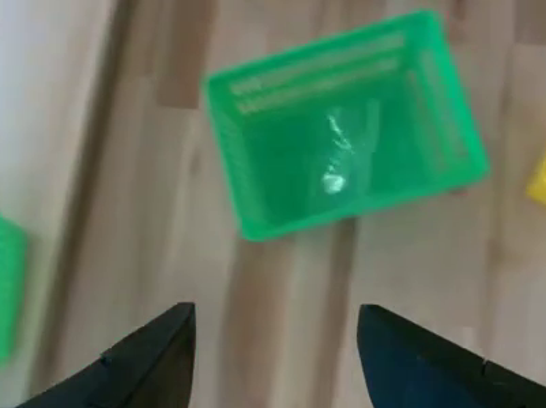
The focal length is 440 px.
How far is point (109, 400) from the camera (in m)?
0.061
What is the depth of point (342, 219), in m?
0.320
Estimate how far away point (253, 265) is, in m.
0.325
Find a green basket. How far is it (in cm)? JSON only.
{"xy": [343, 124], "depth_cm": 32.5}
